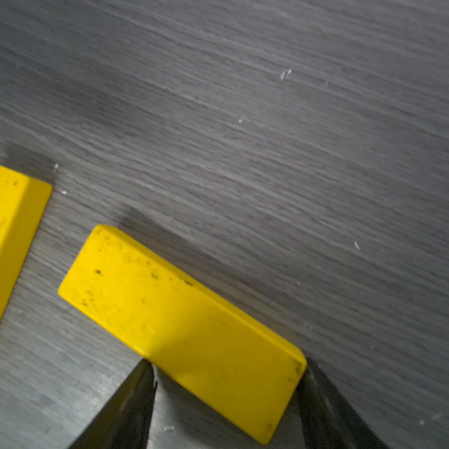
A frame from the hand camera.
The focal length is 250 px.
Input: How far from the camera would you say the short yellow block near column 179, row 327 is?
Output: 8.9 cm.
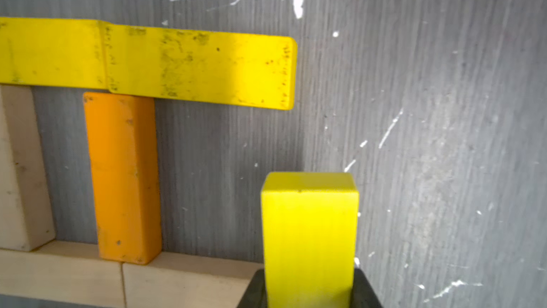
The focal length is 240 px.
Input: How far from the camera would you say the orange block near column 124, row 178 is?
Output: 12.4 cm.
